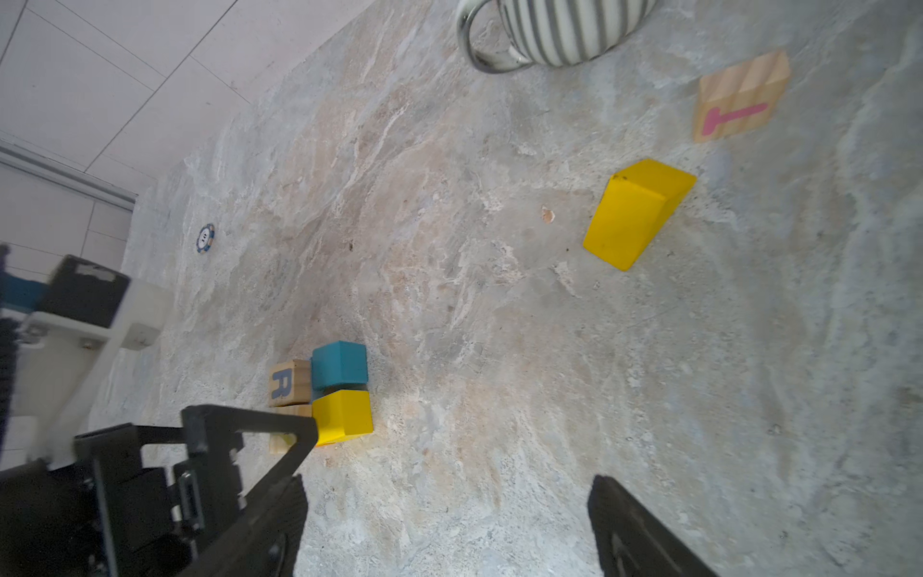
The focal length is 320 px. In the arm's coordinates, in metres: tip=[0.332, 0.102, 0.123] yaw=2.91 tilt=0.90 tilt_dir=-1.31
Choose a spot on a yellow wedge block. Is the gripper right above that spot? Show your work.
Yellow wedge block: at (645, 191)
Spot straight below the gripper: (539, 456)
Offset right in the image ≈ 0.072 m
Offset up in the image ≈ 0.118 m
Image right, in the arm's axes = (cos(yaw), sin(yaw)) = (cos(2.91), sin(2.91)) = (-0.973, 0.230)
Image up, in the arm's axes = (-sin(yaw), cos(yaw)) = (-0.230, -0.973)
Move = offset right · image right + offset up · image up = 0.072 · (-0.973, 0.230) + 0.118 · (-0.230, -0.973) = (-0.097, -0.098) m
Target = tip + move = (0.332, 0.102) + (-0.097, -0.098) = (0.235, 0.004) m
Length of the move = √((-0.097)² + (-0.098)²) = 0.138 m
Lined up (within 0.02 m)? 0.138 ≥ 0.02, so no
